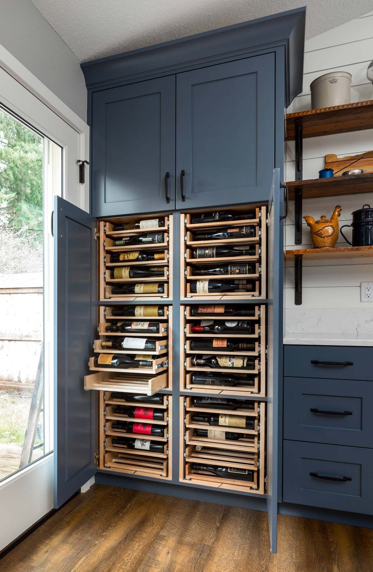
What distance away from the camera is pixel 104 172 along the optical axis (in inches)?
86.4

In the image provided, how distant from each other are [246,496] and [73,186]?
206cm

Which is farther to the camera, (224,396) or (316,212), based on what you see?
(316,212)

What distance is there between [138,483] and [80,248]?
1473mm

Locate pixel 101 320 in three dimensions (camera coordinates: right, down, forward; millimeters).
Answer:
(-534, 216, 2188)

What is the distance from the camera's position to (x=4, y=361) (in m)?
1.61

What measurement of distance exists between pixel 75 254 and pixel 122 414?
104 cm

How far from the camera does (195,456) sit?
2031mm

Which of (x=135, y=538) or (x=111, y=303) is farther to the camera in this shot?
(x=111, y=303)

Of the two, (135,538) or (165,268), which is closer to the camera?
(135,538)

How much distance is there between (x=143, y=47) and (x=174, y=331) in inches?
69.7

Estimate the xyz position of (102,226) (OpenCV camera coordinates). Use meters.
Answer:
(-0.54, -0.38, 2.21)

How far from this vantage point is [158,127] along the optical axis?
6.78 feet

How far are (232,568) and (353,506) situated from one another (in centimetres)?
67

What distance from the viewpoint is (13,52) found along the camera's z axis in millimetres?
1626

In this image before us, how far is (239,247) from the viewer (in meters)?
2.05

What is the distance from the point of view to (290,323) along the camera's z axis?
7.39ft

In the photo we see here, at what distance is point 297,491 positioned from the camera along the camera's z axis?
1803mm

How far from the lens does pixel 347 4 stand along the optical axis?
2.07m

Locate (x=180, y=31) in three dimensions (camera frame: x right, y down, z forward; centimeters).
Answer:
(-4, -151, 206)

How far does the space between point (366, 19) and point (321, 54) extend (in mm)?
305
